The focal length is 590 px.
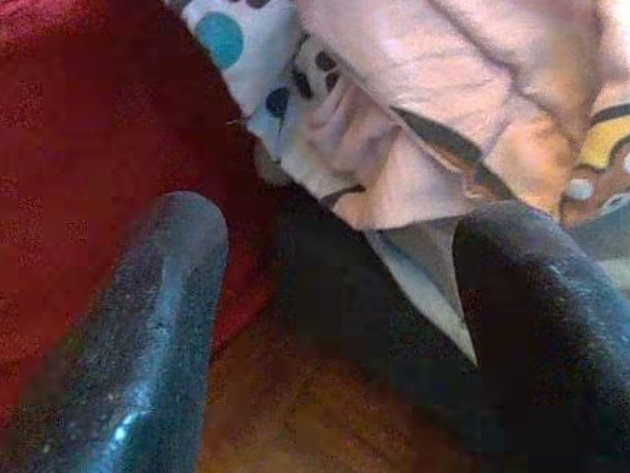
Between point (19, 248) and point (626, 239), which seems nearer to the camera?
point (626, 239)

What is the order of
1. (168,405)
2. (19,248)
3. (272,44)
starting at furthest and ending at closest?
(19,248) → (272,44) → (168,405)

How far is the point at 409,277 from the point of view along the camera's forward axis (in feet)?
1.185

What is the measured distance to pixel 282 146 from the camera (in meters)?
0.311

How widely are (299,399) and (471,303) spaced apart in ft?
1.685

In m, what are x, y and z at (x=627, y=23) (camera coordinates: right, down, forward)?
(0.103, -0.070, 0.189)

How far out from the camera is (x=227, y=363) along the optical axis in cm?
60.1

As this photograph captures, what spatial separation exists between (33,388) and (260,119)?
242mm

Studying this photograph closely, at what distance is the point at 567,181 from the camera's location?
0.204 meters

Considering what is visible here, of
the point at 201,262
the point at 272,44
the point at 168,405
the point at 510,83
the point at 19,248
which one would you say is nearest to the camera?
the point at 168,405

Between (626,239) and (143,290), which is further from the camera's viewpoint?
(626,239)

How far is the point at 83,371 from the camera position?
61mm

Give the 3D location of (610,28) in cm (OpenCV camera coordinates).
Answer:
(9.8, -6.9, 19.1)

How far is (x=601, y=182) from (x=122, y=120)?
0.883 ft

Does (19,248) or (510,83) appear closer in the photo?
(510,83)

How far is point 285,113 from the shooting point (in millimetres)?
295

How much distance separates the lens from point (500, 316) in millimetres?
89

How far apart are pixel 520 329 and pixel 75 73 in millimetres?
282

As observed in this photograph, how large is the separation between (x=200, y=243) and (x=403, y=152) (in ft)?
0.538

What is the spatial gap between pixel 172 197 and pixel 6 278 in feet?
0.983

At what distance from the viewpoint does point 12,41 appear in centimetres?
25.5

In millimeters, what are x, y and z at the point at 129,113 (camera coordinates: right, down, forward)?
(-115, -76, 352)

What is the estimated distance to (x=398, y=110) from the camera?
226 mm
